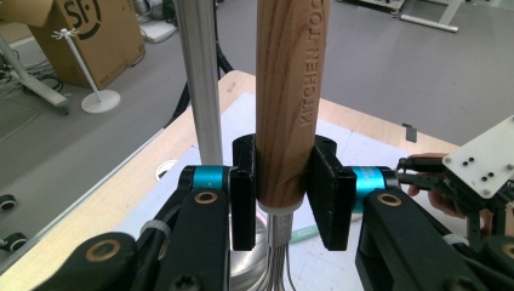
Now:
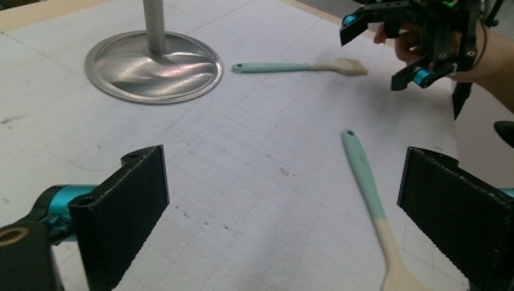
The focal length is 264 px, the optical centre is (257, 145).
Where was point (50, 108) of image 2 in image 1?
out of view
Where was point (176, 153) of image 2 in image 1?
out of view
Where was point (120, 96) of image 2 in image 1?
out of view
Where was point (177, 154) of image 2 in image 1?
out of view
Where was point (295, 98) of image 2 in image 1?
[341, 268]
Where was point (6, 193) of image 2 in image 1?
out of view
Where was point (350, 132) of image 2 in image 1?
out of view
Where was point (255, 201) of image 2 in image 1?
out of view
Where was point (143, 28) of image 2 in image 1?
hidden
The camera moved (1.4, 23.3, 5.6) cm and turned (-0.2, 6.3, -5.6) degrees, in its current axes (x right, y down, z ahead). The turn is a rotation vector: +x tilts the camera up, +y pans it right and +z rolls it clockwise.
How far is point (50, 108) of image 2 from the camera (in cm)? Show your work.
In image 1: out of view, so can't triangulate
Depth ≈ 23.2 cm
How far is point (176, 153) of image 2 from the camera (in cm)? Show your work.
In image 1: out of view, so can't triangulate
Depth ≈ 22.8 cm
